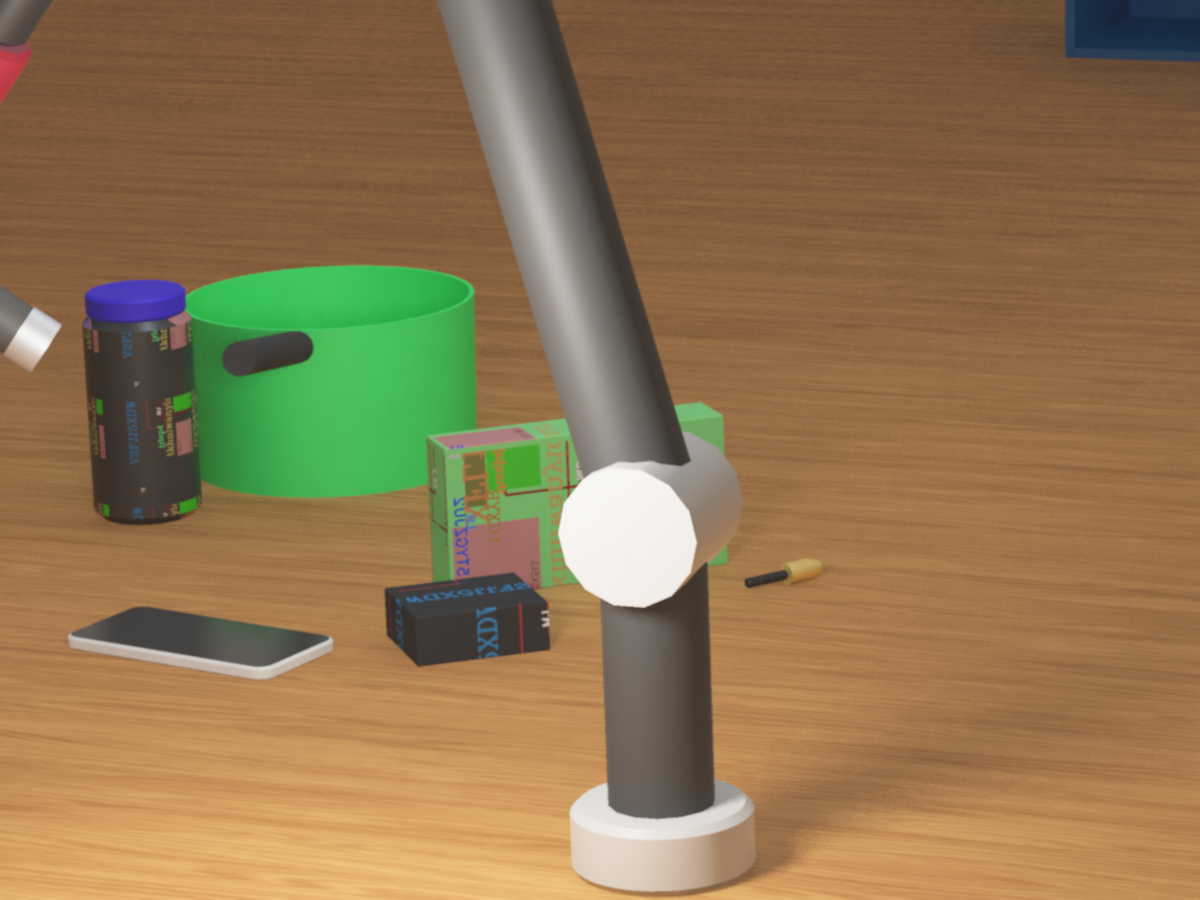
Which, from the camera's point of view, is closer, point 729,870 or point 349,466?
point 729,870

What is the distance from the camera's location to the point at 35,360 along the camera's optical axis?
2381 mm

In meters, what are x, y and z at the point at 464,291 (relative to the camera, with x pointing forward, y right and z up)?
(3.140, -0.093, 0.109)

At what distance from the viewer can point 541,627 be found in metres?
2.685

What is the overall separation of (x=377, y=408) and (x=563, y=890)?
79.6 centimetres

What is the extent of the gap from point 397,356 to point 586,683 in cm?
47.1

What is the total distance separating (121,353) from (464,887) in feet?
2.485

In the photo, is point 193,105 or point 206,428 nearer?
point 206,428

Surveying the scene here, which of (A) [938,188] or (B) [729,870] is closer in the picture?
(B) [729,870]

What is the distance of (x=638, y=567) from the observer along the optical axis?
2.241 m

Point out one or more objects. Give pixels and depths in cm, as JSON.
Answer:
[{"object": "pot", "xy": [330, 379], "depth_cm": 302.5}, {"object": "box", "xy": [467, 619], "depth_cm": 267.0}]

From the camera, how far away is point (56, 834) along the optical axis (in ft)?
7.881

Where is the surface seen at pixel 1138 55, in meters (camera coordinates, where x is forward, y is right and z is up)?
(4.578, 0.538, 0.394)

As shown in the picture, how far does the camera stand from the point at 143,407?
9.743 ft

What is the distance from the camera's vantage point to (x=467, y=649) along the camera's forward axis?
2674 millimetres

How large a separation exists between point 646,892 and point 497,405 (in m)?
1.037

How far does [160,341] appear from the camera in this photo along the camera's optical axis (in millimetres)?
2963

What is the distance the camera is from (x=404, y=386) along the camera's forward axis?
3.043 m
